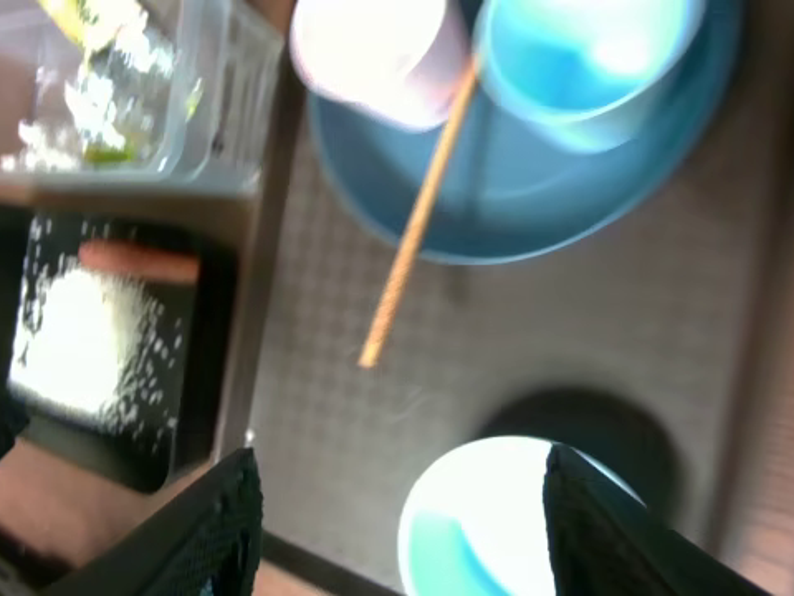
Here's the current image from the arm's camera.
Would swinging the camera right bring the blue plate at [530, 197] closer to the middle of the image?
[1] no
[2] yes
Answer: 2
After mirroring the image left-to-right, is the blue plate at [530, 197] on the right or left side?
[1] right
[2] left
Answer: 2
